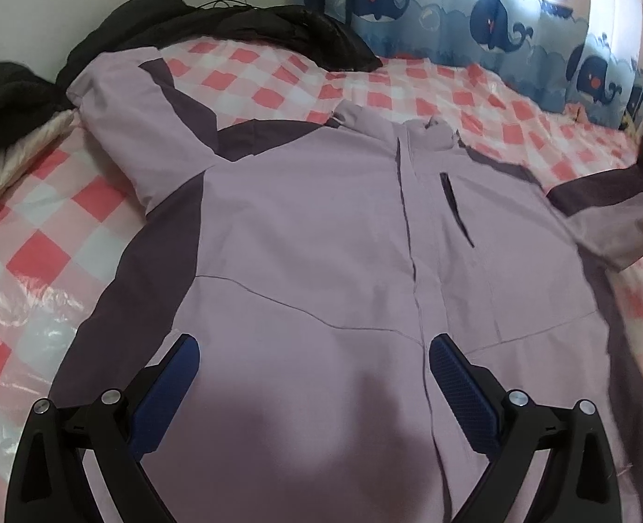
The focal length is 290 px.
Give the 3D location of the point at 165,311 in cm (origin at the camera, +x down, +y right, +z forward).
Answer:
(3.6, -11.0, 18.2)

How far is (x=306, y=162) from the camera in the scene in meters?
0.330

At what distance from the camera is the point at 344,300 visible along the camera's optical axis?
209mm

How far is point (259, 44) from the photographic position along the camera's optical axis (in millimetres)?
530

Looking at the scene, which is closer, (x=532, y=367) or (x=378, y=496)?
(x=378, y=496)

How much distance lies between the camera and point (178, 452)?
0.122m

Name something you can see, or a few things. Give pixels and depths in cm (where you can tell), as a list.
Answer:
- bed [36,256]
- jacket [315,242]: 24.5 cm

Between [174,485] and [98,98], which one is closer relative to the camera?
[174,485]

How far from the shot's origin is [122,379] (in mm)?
144

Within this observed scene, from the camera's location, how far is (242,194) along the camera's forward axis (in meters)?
0.263

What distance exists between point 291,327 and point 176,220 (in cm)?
13.8

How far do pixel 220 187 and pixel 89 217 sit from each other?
15.6 cm

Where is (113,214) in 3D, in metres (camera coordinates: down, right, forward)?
(-0.051, -0.227, 0.252)

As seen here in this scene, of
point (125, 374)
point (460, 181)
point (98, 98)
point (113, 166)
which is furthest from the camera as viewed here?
point (460, 181)

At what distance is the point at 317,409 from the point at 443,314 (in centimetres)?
12.1

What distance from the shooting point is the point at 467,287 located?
224mm

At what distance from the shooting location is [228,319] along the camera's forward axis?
184mm

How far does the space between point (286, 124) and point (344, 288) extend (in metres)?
0.283
